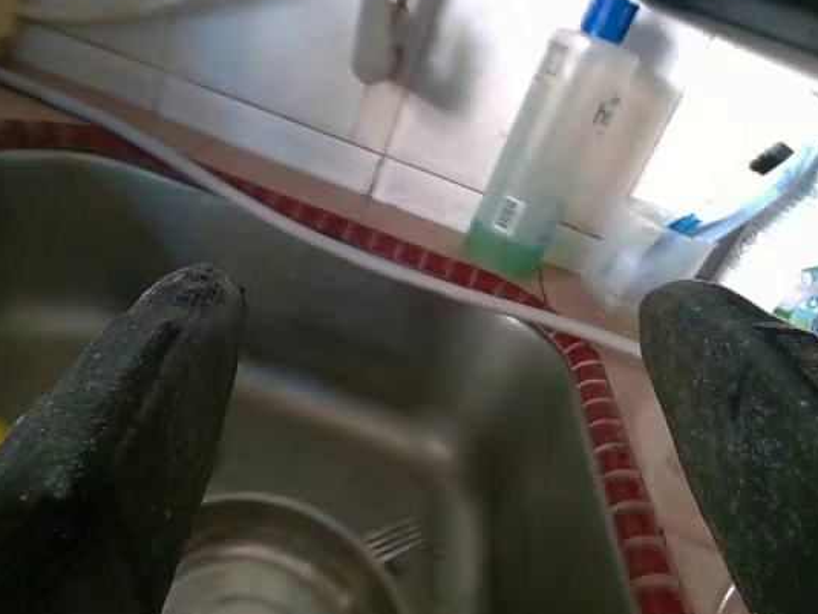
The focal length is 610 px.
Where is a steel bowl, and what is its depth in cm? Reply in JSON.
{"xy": [285, 576], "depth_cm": 36.5}
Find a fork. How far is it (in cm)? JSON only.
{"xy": [385, 536], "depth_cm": 40.7}
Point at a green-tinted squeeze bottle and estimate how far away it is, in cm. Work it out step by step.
Position in the image: (546, 155)
Edges: (521, 108), (592, 141)
Span in pixels = √((592 − 521)² + (141 − 108)²) = 78 px
Real span ≈ 5.5 cm
Depth = focal length × real span ÷ span in pixels = 610 × 5.5 ÷ 78 = 43.0 cm
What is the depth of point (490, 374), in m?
0.432
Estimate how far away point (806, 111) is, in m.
0.401
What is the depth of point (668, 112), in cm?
46.4
